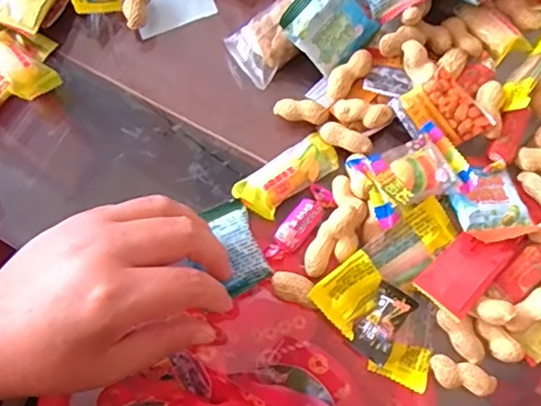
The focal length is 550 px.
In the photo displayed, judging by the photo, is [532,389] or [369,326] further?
[532,389]

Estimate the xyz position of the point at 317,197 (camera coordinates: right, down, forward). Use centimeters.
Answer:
(3.0, -0.3, 35.8)

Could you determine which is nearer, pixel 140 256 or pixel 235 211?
pixel 140 256

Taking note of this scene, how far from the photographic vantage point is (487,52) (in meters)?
0.372

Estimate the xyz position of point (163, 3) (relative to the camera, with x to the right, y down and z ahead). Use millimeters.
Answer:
(-79, -148, 413)

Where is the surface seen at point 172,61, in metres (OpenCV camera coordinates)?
(-0.072, -0.103, 0.407)

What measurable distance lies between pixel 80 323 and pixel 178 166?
0.458 ft

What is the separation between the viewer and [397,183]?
0.331 m

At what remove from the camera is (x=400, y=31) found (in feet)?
1.177

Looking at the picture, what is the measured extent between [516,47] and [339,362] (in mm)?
328

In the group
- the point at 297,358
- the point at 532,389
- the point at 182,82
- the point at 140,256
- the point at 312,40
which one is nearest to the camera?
the point at 140,256

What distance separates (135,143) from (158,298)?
0.143m

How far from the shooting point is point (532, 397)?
0.707 meters

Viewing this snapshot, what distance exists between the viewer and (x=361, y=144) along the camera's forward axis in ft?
1.168

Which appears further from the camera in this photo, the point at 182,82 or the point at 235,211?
the point at 182,82

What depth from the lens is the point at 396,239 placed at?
1.104 ft

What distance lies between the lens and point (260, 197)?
13.80 inches

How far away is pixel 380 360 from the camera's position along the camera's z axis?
1.054ft

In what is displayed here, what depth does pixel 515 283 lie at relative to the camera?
32.8cm

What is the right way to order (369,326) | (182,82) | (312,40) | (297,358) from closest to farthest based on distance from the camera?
(369,326), (312,40), (182,82), (297,358)

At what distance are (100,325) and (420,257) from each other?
18.7cm

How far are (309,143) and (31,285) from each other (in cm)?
18.6

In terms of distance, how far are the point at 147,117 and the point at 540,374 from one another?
60.4 cm
